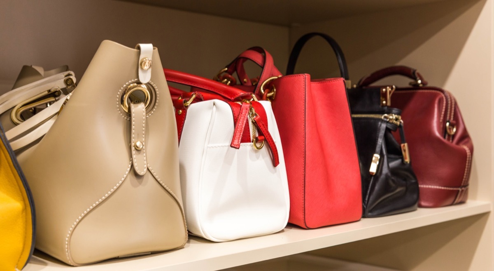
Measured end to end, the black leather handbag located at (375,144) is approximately 317 millimetres.
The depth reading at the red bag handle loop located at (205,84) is 1036 millimetres.
